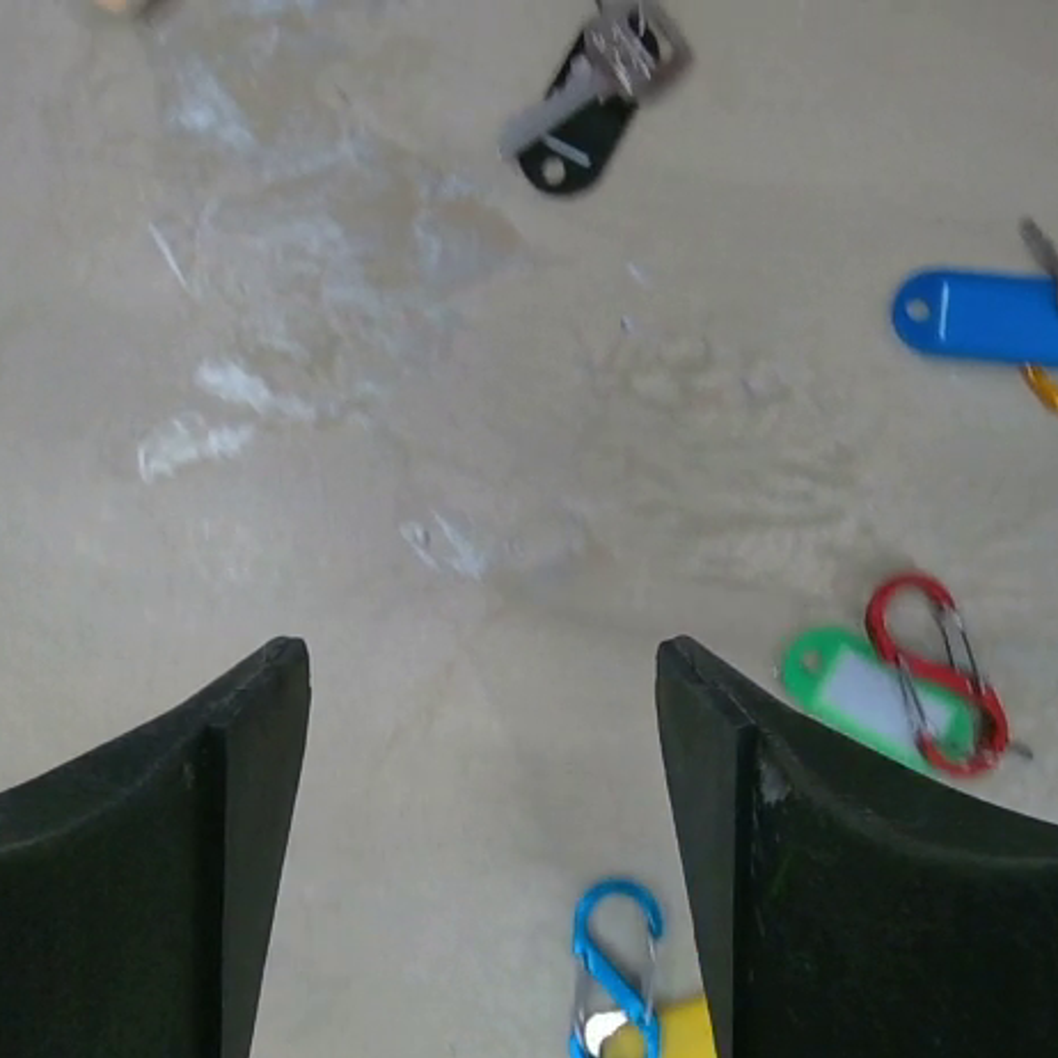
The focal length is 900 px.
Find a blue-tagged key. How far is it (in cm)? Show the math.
Position in the image: (956, 314)
Opposite edges: (996, 363), (1004, 274)
Span in pixels = sqrt((1004 - 996)^2 + (363 - 274)^2) = 89 px
Actual span ≈ 2.2 cm
Distance from the camera = focal length * actual span / span in pixels = 900 * 2.2 / 89 = 22.2 cm
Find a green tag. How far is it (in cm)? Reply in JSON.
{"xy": [832, 674], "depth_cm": 22.1}
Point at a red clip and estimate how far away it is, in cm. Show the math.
Position in the image: (956, 676)
Opposite edges: (893, 577), (981, 773)
Span in pixels = sqrt((981 - 893)^2 + (773 - 577)^2) = 215 px
Actual span ≈ 5.2 cm
Distance from the camera = focal length * actual span / span in pixels = 900 * 5.2 / 215 = 21.8 cm
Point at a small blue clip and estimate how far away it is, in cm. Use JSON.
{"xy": [635, 1001], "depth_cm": 22.5}
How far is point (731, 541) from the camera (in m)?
0.226
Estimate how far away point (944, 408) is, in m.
0.221
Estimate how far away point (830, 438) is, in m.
0.224
